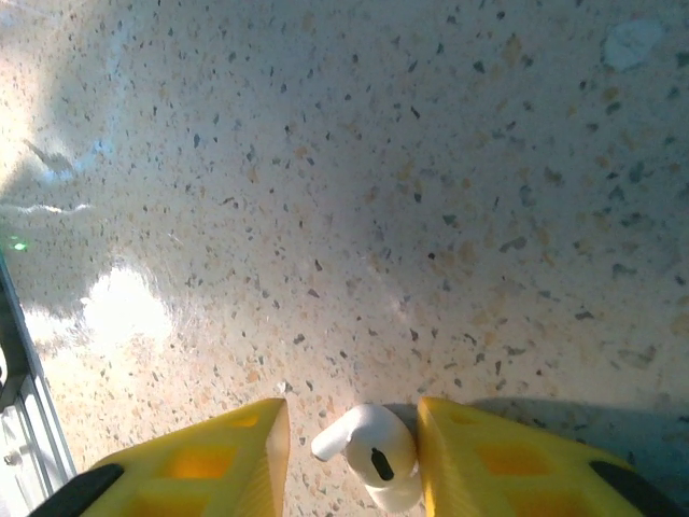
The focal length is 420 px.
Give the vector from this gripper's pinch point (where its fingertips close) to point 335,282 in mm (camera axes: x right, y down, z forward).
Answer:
(-4, -30, 14)

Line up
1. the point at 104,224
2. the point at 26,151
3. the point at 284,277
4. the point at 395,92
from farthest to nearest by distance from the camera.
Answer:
the point at 26,151
the point at 104,224
the point at 284,277
the point at 395,92

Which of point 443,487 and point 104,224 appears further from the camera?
point 104,224

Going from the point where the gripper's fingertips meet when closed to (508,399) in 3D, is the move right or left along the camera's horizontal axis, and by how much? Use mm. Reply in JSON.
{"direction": "right", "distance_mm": 31}

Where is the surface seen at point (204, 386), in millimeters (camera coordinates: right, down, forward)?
(-49, 43, 145)

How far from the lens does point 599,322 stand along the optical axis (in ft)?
0.237

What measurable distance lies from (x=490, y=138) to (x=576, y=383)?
4.8cm

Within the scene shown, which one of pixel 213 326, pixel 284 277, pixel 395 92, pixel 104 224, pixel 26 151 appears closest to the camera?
pixel 395 92

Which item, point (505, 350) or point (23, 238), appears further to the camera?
point (23, 238)

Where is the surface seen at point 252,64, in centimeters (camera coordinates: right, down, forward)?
(-2.6, -5.6, 11.8)

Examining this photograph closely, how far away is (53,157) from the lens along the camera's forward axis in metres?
0.208

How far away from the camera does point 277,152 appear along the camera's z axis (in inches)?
4.53

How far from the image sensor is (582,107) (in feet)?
0.233

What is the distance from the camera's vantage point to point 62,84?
194mm

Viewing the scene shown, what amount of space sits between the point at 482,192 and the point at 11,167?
0.922ft

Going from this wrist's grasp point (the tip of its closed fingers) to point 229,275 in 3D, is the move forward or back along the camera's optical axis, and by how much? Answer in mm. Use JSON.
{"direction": "forward", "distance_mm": 39}

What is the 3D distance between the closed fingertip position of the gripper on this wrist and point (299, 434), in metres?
0.033

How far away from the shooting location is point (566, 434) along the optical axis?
0.252 ft

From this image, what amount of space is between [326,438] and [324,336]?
26mm

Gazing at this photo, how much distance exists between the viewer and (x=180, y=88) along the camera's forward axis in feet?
0.457

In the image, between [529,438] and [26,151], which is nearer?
[529,438]

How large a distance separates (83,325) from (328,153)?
16.8 centimetres

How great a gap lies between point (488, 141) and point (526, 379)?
0.152 feet

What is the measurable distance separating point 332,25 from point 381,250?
5.6 cm

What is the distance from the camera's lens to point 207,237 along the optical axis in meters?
0.137

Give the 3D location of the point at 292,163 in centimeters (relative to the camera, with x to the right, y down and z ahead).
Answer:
(-1.4, -2.6, 11.2)

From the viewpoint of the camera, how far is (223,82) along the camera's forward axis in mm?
126
